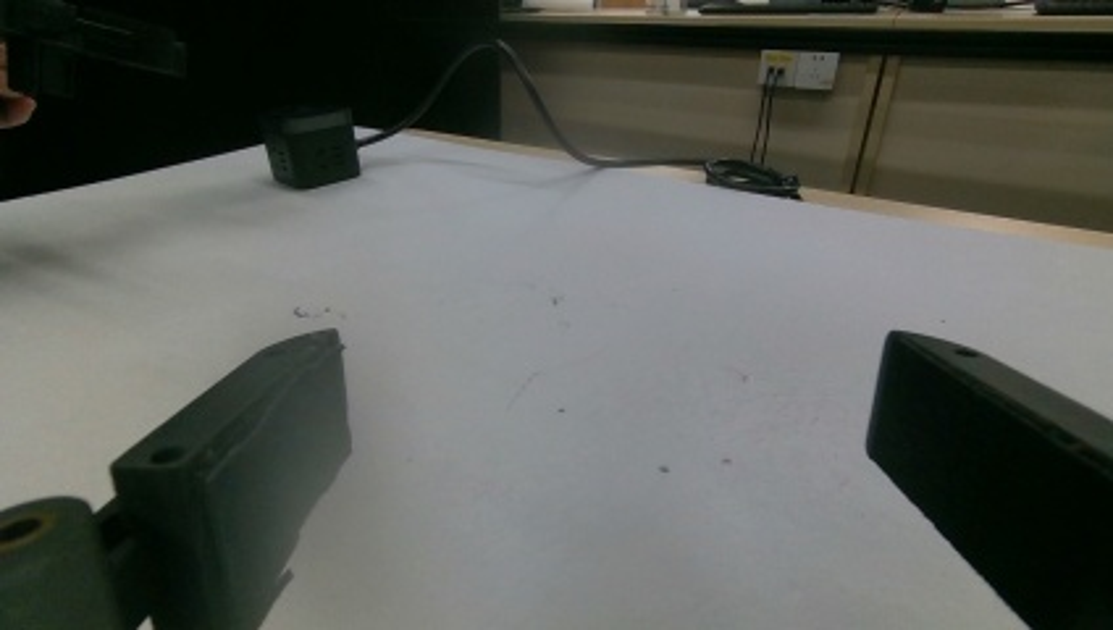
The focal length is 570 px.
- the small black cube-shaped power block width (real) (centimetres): 6.7
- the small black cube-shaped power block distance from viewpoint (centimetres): 45.6
